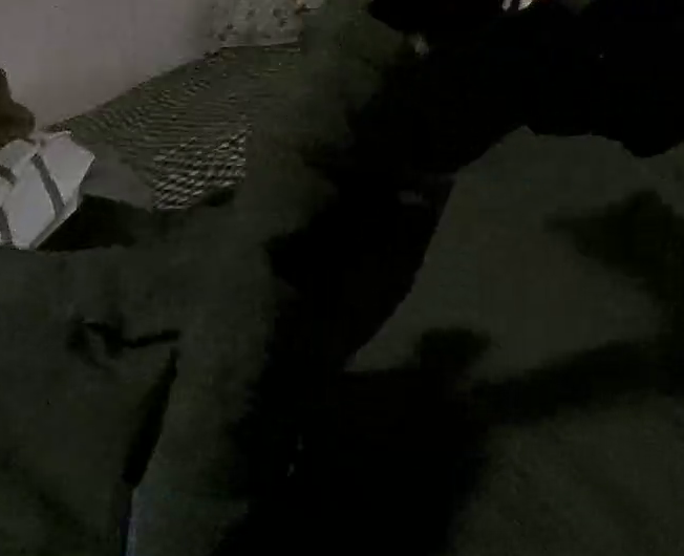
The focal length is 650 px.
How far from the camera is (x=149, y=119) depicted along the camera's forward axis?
0.900 metres

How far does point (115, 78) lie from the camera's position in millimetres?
1229

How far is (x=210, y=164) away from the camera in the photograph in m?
0.638

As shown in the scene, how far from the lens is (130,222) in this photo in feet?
1.491

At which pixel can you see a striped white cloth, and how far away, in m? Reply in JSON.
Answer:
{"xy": [24, 188], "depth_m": 0.519}

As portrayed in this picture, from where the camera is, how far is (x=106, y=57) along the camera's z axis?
1.206 meters

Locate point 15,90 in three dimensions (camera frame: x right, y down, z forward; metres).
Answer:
(-0.606, -0.382, 1.105)

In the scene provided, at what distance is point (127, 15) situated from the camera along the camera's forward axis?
121.7 centimetres

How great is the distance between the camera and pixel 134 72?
1253 millimetres

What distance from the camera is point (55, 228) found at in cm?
51.3

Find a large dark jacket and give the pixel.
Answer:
[643,482]

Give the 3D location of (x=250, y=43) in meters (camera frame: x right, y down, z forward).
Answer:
(-0.150, -0.438, 1.147)
